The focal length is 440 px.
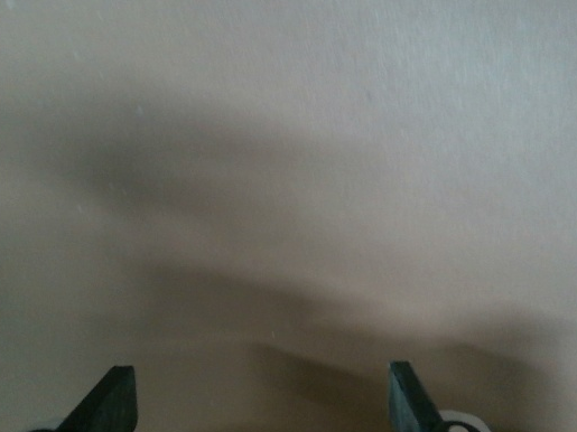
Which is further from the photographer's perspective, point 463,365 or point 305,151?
point 463,365

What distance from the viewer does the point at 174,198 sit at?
7.38 inches

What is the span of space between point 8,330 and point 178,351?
0.271 ft

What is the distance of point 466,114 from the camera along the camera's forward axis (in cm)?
17.4

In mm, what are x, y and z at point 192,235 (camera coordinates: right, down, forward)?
(-42, 9, 192)

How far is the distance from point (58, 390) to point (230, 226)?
12.3cm

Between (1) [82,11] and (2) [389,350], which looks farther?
(2) [389,350]

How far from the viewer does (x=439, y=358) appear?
20.4 cm

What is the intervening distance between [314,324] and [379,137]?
8.9cm

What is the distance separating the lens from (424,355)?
20.3 cm

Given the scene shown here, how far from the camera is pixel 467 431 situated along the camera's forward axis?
104 millimetres

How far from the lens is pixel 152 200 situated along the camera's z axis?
0.617 feet

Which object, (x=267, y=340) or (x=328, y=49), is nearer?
(x=328, y=49)

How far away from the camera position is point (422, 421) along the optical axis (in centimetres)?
11.4

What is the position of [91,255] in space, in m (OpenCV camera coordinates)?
(-0.089, 0.018, 0.196)

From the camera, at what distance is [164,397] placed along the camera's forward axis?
21.4 cm

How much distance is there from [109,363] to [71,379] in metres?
0.023

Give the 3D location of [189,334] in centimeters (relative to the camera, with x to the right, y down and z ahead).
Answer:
(-4.6, 5.5, 20.4)

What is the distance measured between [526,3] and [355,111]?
0.247ft

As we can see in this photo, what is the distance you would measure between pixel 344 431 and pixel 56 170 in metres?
0.182

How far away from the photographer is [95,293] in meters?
0.201
